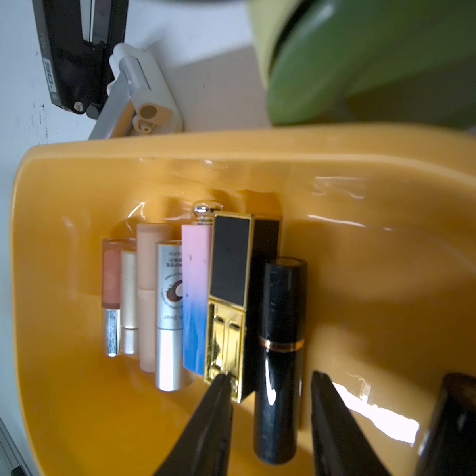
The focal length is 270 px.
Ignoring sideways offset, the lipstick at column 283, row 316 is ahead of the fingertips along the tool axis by 1.7 cm.
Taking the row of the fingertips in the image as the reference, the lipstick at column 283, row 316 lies above it.
